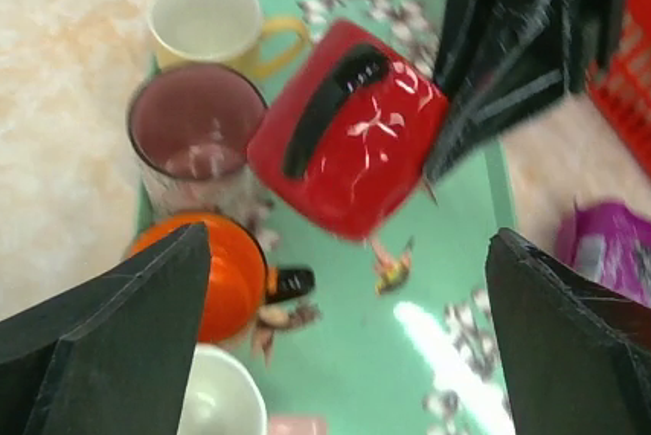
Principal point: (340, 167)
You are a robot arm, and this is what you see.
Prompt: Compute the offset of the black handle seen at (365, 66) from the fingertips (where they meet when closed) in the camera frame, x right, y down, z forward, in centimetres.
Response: (0.9, -6.1, 10.1)

